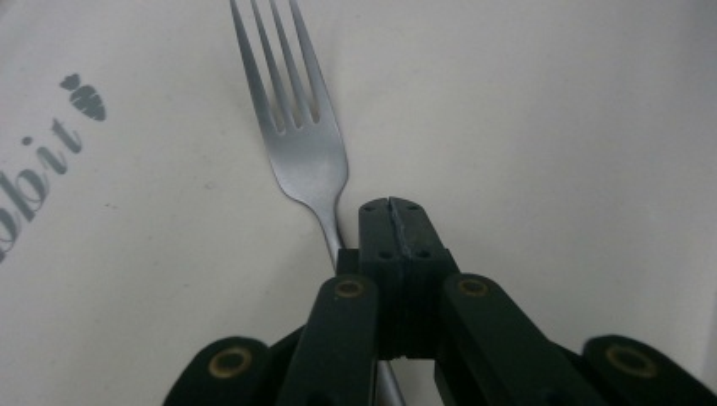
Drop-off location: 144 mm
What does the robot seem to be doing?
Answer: Probably picking up a fork
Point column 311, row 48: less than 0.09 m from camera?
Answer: No
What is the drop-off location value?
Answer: 144 mm
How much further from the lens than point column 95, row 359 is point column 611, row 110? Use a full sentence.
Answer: Behind point column 95, row 359, at a greater camera distance, sits point column 611, row 110, by 0.028 m.
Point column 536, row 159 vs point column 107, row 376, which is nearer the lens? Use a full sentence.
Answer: From the camera's viewpoint, the closer of point column 536, row 159 and point column 107, row 376 is point column 107, row 376.
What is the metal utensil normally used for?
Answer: Eating food
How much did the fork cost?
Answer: Can't tell from the photo
